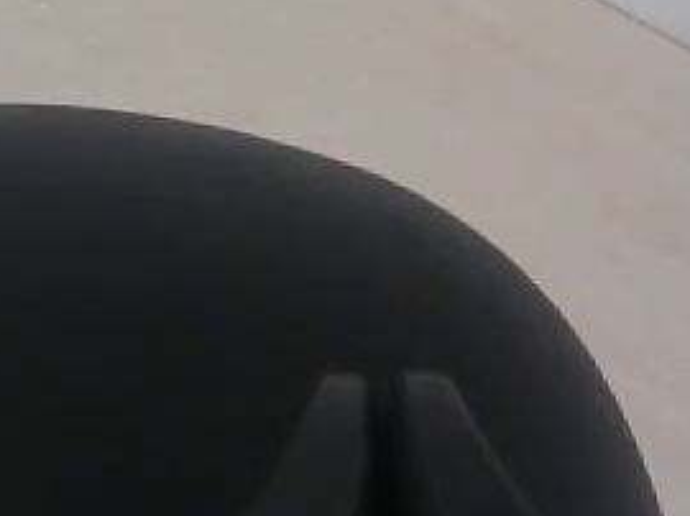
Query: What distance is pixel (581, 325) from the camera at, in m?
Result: Approx. 0.547 m
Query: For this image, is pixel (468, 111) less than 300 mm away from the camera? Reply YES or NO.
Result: NO
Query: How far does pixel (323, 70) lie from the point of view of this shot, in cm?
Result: Approx. 63.5 cm
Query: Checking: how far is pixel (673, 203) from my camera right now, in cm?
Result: Approx. 57.1 cm
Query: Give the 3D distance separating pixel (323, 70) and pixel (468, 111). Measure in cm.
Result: Approx. 7.9 cm
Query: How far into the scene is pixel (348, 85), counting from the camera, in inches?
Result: Approx. 24.7 in
